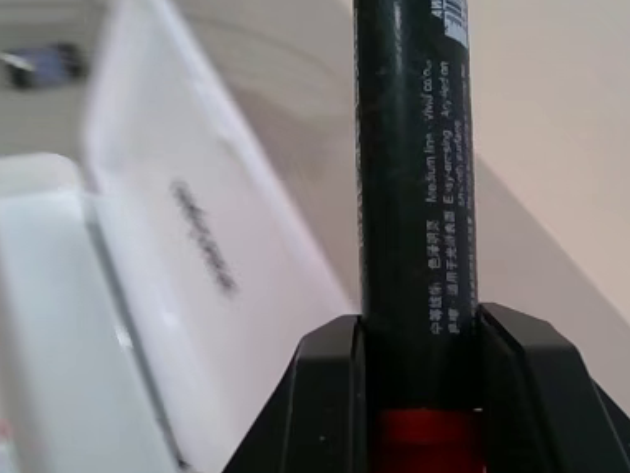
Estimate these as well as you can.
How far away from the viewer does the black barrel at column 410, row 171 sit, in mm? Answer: 91
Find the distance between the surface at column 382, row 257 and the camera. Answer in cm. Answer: 9.0
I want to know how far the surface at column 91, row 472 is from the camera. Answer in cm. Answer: 20.8
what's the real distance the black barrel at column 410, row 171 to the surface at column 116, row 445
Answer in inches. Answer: 6.6
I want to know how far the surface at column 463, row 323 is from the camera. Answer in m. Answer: 0.087
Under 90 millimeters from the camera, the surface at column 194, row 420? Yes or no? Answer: No
